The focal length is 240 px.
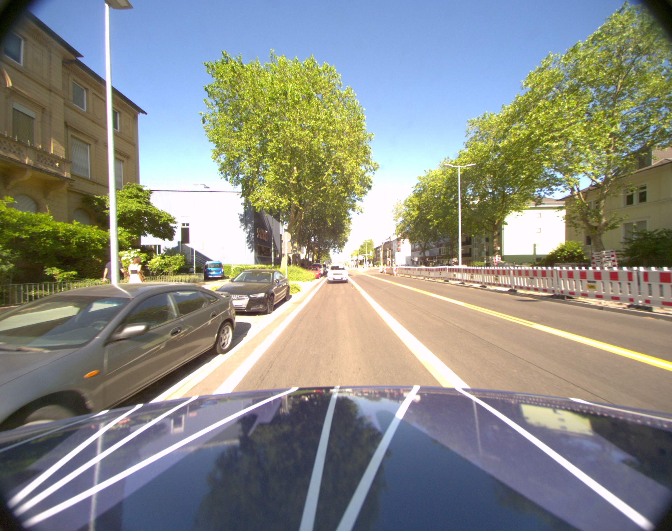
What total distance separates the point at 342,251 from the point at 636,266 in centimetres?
5018

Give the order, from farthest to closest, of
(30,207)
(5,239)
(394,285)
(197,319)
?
(394,285) > (30,207) > (5,239) > (197,319)

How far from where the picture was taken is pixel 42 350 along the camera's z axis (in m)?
2.61

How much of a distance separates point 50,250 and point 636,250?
36963mm

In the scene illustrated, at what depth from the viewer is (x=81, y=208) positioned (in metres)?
12.6

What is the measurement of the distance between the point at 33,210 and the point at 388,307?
15876mm

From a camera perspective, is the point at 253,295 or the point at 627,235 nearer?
the point at 253,295

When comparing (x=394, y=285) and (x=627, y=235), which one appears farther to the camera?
(x=627, y=235)

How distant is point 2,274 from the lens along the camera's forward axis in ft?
21.3

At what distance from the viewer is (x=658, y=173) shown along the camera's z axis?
2147 cm

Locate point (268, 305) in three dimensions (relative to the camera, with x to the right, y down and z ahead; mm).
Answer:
(-2230, 1224, 7689)

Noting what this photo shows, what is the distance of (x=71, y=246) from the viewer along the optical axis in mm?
10033

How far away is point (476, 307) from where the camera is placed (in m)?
8.51

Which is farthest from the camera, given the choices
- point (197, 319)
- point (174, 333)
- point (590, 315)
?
point (590, 315)

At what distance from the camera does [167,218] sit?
46.2ft

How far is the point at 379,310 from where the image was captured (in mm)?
8620

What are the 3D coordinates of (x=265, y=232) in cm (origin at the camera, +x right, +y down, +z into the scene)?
(-1193, -591, 3893)

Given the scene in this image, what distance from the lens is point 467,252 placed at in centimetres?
5693

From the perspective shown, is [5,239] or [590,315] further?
[5,239]

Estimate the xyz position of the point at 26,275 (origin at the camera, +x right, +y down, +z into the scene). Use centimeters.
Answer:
(-1151, 28, 875)

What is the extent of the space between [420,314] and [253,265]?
2618 centimetres

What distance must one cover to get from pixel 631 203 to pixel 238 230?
44.9 m

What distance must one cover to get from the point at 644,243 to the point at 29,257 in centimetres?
3742
